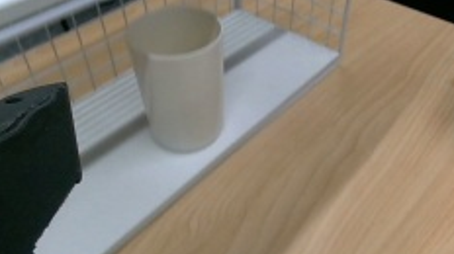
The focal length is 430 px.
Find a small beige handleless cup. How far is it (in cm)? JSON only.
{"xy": [179, 77], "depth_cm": 30.2}
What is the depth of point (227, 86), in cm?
42.8
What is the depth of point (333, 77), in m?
0.466
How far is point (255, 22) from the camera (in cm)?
52.0
